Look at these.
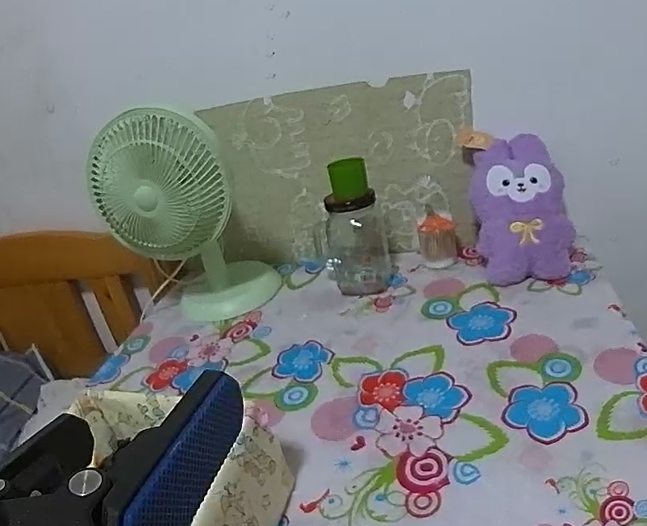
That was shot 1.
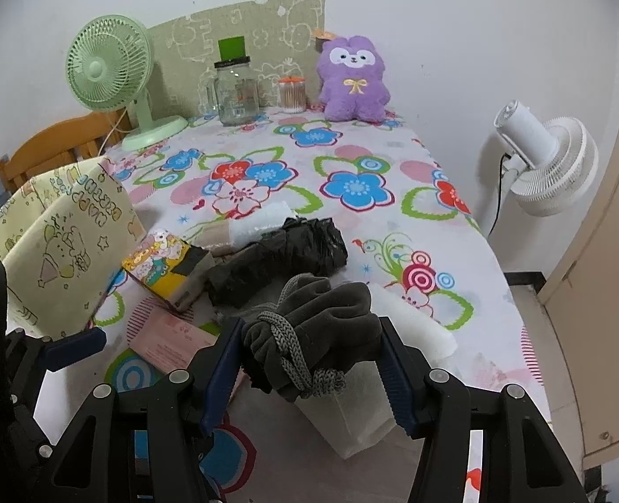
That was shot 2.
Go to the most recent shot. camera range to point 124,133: 60 cm
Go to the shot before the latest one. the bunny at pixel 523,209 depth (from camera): 63 cm
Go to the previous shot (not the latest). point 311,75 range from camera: 74 cm
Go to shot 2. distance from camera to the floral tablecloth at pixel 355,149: 38 cm
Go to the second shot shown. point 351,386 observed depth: 12 cm
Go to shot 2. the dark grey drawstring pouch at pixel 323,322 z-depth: 10 cm
